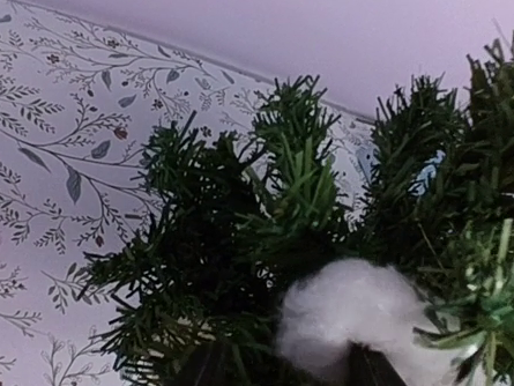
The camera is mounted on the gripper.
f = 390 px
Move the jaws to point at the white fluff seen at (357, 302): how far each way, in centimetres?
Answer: 2 cm to the right, then 1 cm up
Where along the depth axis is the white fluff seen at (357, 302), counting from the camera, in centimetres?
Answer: about 10 cm
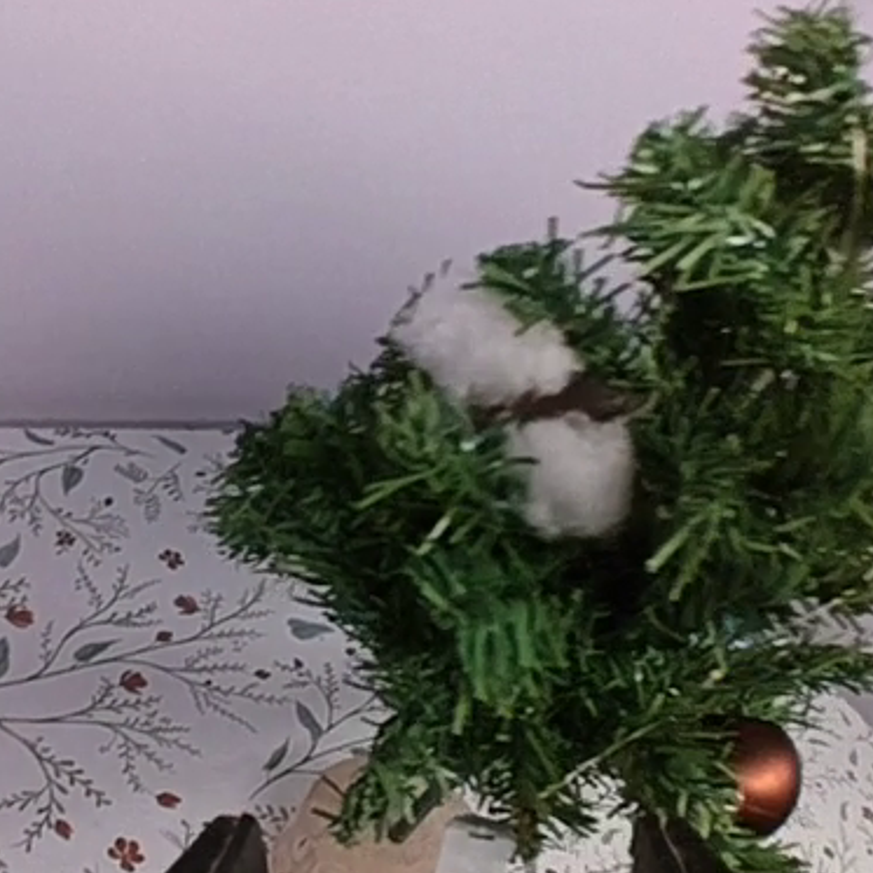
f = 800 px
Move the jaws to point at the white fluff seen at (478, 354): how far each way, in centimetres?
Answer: 1 cm to the right, then 3 cm up
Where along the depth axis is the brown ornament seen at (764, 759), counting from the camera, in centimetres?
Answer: about 23 cm
